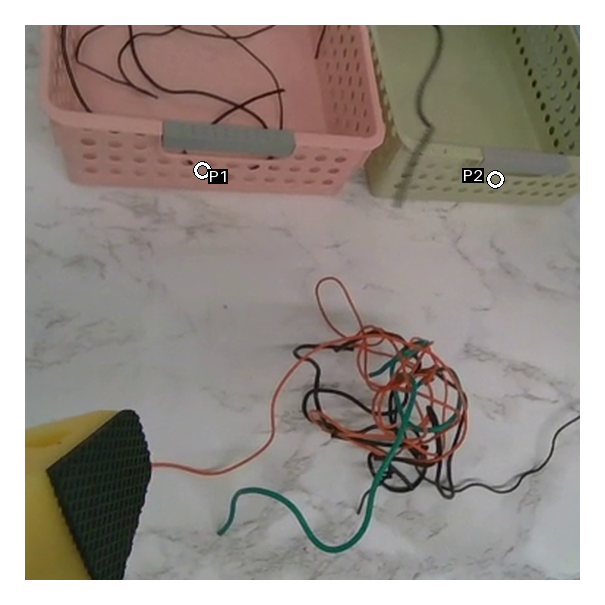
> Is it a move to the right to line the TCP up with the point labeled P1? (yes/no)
no
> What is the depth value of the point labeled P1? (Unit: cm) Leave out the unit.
38.8
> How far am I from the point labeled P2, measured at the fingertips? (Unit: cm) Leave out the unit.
39.2
